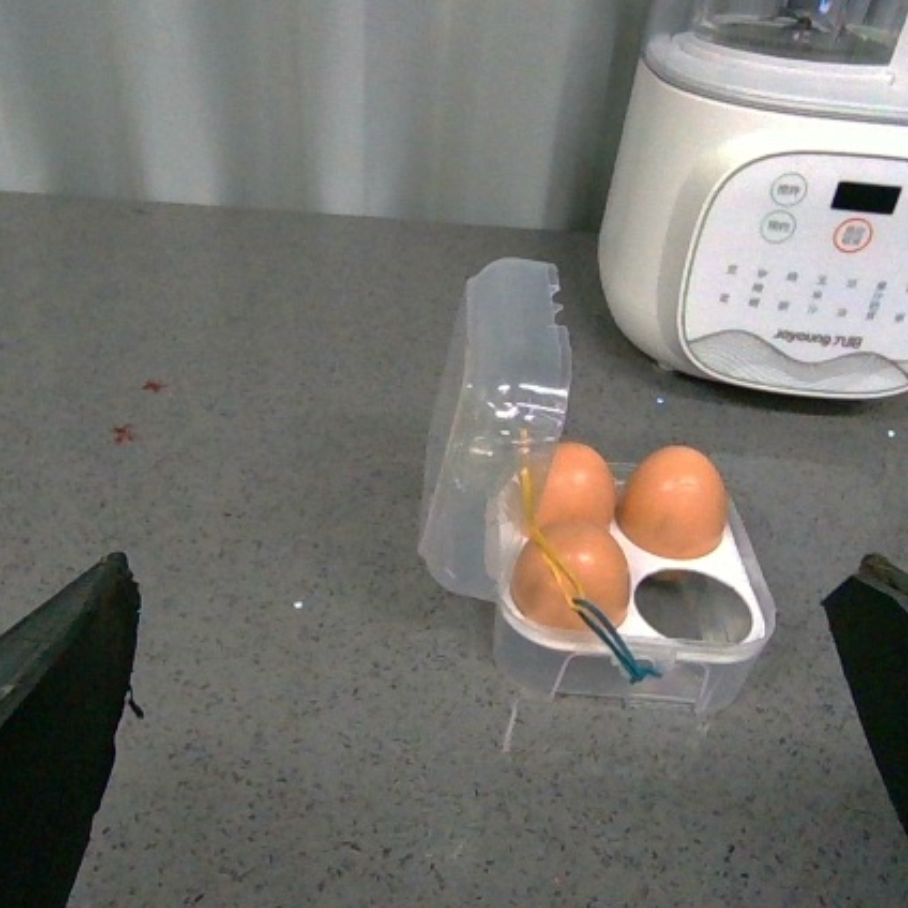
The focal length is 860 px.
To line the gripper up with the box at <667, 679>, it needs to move three inches to the right.
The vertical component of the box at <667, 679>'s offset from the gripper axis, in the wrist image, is seven inches down.
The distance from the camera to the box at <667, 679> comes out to twelve inches.
